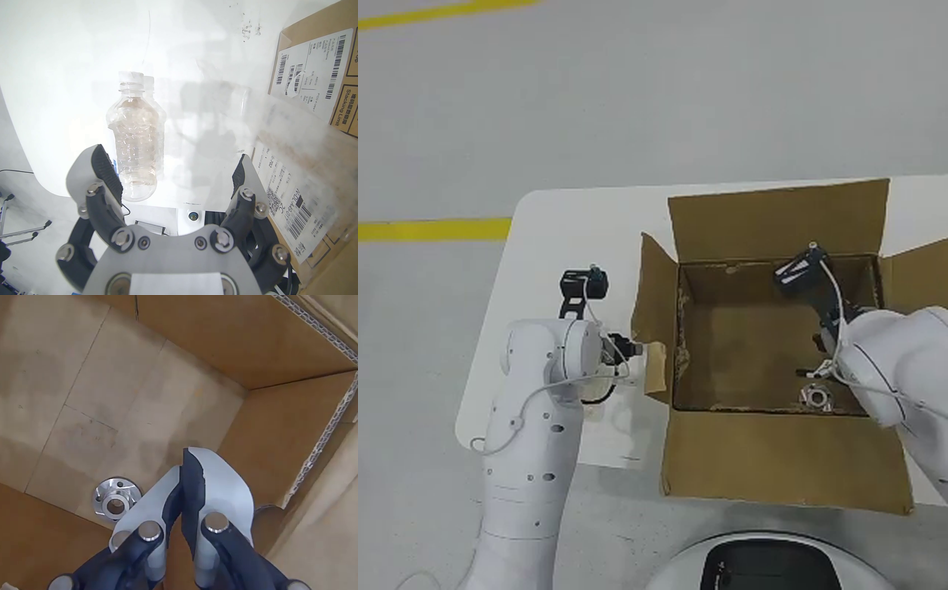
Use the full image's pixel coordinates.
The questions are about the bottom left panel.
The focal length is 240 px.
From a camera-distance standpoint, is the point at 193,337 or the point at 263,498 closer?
the point at 263,498

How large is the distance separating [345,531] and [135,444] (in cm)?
21.2

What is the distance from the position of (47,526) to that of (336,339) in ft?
0.896

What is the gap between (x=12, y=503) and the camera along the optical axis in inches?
9.29

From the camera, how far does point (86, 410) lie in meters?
0.263

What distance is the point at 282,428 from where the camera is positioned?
0.177 m

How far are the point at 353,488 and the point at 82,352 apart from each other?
261mm

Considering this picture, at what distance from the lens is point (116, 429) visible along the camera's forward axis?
269 mm

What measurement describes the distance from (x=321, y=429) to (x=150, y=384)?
181mm

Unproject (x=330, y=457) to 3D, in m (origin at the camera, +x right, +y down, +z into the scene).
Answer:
(0.085, 0.008, 0.131)

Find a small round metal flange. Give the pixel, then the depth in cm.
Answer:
(116, 501), 26.4 cm

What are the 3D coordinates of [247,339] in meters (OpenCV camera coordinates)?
(0.046, -0.071, 0.172)

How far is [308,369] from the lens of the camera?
0.534 ft

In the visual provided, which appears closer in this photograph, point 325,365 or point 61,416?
point 325,365

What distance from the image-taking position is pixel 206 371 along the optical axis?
0.886 ft

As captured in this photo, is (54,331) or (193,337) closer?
(193,337)

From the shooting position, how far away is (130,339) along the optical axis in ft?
0.846

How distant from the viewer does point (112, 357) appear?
0.259 metres
